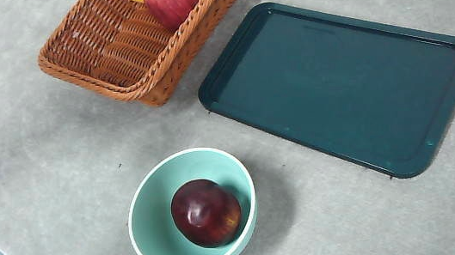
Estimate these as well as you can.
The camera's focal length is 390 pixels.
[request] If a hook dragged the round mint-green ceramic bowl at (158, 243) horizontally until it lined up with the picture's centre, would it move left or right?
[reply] Right.
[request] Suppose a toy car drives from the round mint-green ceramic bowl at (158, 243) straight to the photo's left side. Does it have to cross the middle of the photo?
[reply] No.
